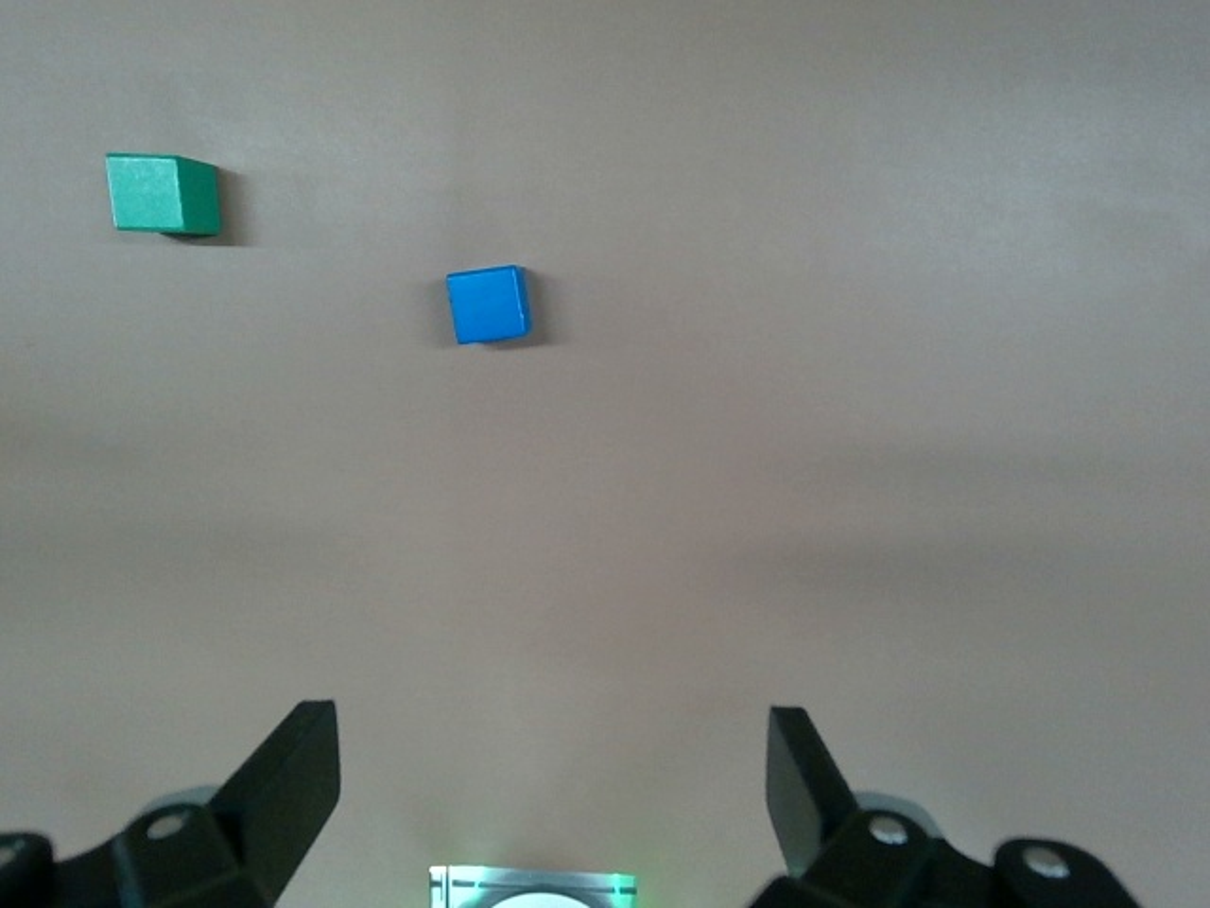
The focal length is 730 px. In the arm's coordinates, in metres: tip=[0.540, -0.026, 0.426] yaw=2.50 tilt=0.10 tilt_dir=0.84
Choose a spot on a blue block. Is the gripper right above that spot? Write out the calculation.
Blue block: pixel (488, 307)
Where the gripper would land: (595, 414)
Error right in the image ~ -0.073 m
Error up in the image ~ 0.086 m
Image right, in the arm's axes = (cos(yaw), sin(yaw)) = (cos(2.50), sin(2.50)) = (-0.801, 0.598)
Image up, in the arm's axes = (-sin(yaw), cos(yaw)) = (-0.598, -0.801)
Move = error right * image right + error up * image up = -0.073 * (-0.801, 0.598) + 0.086 * (-0.598, -0.801) = (0.007, -0.113) m
Target = tip + move = (0.540, -0.026) + (0.007, -0.113) = (0.547, -0.139) m
Distance to move = sqrt(0.007**2 + (-0.113)**2) = 0.113 m
Lined up (within 0.02 m)? 0.113 >= 0.02, so no
